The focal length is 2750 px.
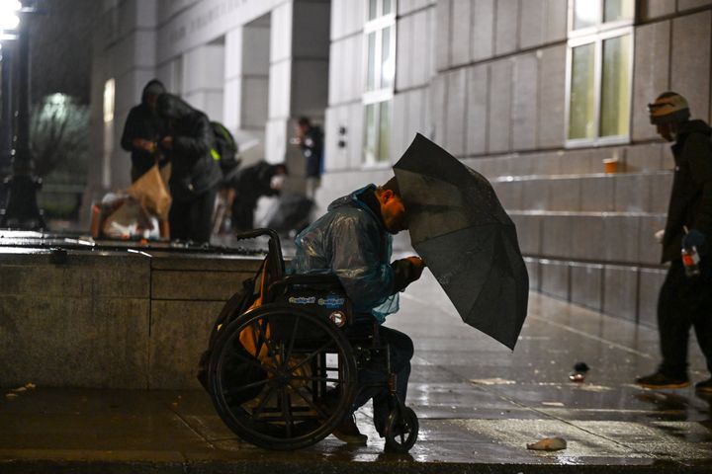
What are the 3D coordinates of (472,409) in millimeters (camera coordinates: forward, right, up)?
(16812, 710, -1054)

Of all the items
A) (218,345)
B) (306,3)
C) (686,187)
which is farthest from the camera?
(306,3)

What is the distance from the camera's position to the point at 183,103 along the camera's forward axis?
90.1 ft

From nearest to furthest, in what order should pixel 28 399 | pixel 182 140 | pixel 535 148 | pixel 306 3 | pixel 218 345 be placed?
pixel 218 345 < pixel 28 399 < pixel 182 140 < pixel 535 148 < pixel 306 3

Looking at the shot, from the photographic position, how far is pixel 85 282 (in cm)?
1670

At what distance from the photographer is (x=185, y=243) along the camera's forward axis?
76.7 ft

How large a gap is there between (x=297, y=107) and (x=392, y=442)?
50.7 metres

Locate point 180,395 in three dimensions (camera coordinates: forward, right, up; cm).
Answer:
(1662, -106, -96)

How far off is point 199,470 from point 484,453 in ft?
5.85

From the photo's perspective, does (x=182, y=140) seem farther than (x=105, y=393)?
Yes

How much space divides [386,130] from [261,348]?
1534 inches

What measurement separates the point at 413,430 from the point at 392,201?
1135 mm

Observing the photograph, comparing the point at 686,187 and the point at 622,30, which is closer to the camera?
the point at 686,187

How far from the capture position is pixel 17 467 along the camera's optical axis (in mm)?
12367

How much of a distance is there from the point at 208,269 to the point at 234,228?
40941 millimetres

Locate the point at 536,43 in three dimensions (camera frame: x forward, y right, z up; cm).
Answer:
(3400, 223, 239)

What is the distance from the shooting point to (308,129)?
59500 millimetres

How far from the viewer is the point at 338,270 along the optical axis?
13.0 metres

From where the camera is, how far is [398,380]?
13664mm

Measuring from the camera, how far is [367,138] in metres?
53.8

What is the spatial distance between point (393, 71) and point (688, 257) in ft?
105

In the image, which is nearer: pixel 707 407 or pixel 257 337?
pixel 257 337

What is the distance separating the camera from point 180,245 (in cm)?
2114
